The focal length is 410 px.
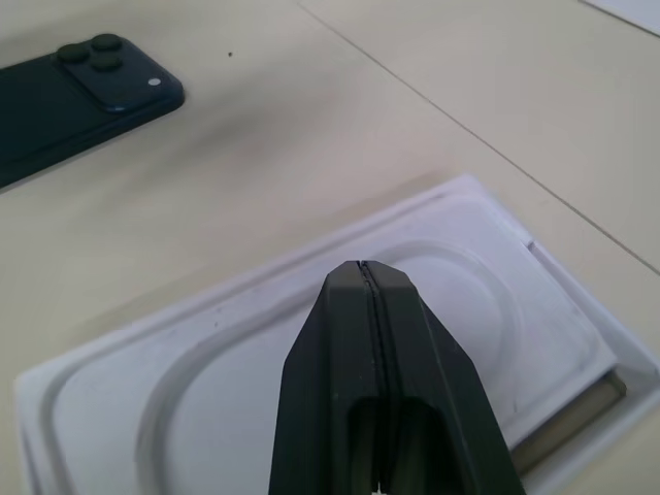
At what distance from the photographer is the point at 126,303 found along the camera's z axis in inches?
6.07

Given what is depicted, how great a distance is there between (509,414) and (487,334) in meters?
0.024

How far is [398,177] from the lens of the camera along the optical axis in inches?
8.26

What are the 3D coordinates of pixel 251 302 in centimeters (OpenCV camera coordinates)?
(-2.4, 1.8, 13.3)

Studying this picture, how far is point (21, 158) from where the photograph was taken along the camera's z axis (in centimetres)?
19.3

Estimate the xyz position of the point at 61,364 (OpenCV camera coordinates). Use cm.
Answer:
(-7.9, 3.5, 12.0)

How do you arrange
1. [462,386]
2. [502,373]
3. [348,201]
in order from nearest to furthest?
[462,386]
[502,373]
[348,201]

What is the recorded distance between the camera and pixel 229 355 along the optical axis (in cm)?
12.0

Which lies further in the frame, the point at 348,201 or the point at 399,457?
the point at 348,201

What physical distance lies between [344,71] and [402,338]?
0.240 metres

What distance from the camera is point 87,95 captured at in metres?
0.222

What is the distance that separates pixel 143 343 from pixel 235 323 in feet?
0.091

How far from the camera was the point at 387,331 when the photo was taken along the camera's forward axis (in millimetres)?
67

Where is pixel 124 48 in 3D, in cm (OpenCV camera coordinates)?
(-12.2, -12.0, 24.4)

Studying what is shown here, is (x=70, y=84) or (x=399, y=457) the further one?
(x=70, y=84)

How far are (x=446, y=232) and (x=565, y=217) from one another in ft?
0.286

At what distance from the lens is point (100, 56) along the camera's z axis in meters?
0.237

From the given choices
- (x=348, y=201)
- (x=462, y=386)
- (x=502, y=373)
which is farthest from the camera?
(x=348, y=201)

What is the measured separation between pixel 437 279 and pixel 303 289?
4.6 cm

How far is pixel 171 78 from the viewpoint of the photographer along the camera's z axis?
23.5 centimetres

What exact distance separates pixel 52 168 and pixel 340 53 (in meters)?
0.192

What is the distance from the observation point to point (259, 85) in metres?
0.254

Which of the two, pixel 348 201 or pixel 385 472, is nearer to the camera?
pixel 385 472
